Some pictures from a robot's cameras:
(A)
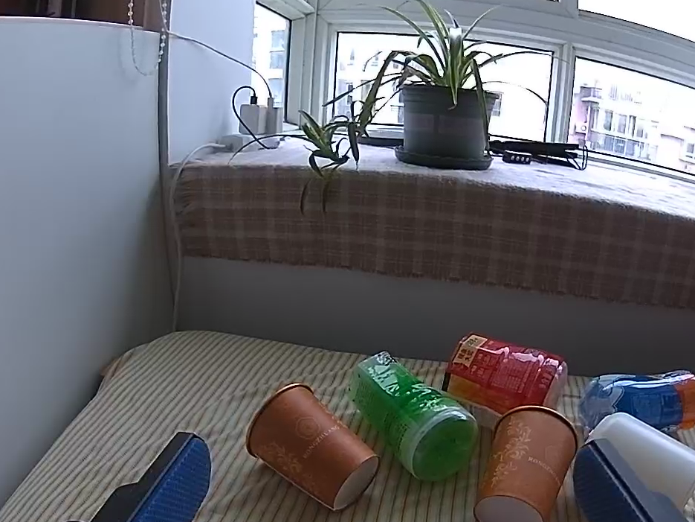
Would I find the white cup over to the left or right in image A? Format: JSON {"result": "right"}
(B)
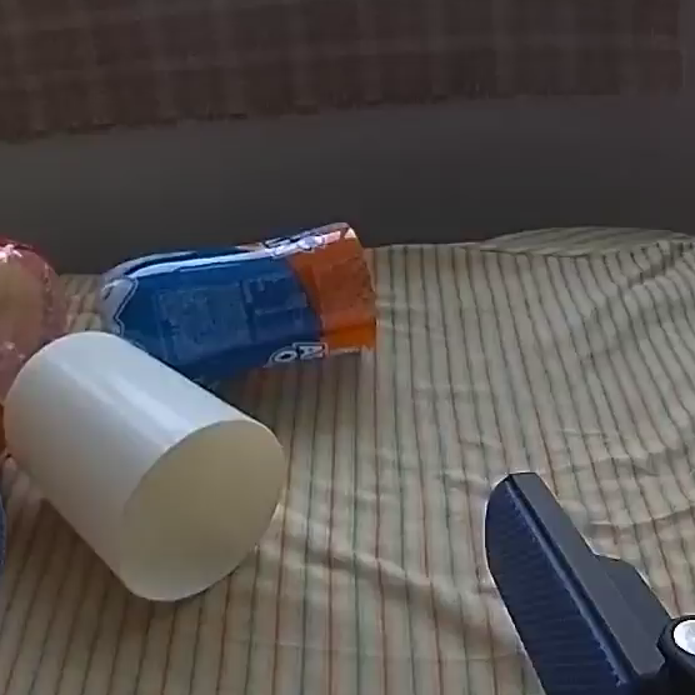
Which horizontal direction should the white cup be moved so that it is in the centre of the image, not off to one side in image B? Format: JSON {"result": "right"}
